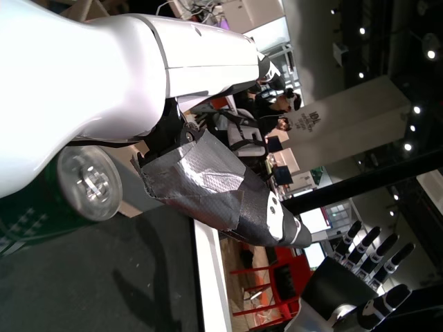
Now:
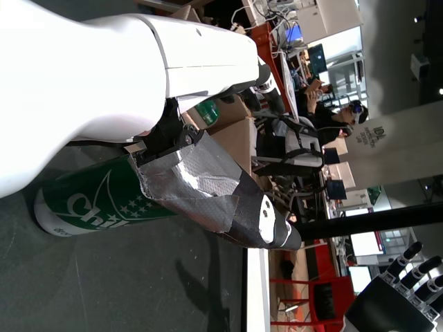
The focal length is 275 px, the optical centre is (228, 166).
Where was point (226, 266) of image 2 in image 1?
[174, 268]
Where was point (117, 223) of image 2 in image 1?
[10, 246]
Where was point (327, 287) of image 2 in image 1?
[286, 268]
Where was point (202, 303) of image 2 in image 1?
[150, 312]
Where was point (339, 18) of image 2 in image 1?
[263, 10]
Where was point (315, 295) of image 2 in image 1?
[275, 278]
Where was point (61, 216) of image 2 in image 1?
out of view
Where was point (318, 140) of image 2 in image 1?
[258, 129]
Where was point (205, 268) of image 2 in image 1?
[149, 274]
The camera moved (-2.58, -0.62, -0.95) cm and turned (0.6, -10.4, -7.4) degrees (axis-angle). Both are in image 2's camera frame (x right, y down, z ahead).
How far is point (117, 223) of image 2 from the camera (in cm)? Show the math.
Same point in image 1: (10, 246)
Lens distortion: small
With the camera's turn undone = (10, 246) rotated by (-0.6, 10.4, 7.4) degrees = (74, 217)
Shift in x = 74 - 117 = -43 px
Pixels from centre = 74 - 228 = -154 px
Depth = (focal length * move right - pixels from centre * move ahead) / shift = (275 * (-2.58) - (-154) * (-0.95)) / (-43) = (-709.5 - 146.3) / (-43) = -855.8 / (-43) = 19.9 cm
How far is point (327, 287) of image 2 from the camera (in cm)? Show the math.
Same point in image 1: (286, 268)
Lens distortion: small
With the camera's turn undone = (286, 268) rotated by (-0.6, 10.4, 7.4) degrees = (326, 287)
Shift in x = 326 - 327 = -1 px, too small to triangulate
Depth: about 241.4 cm
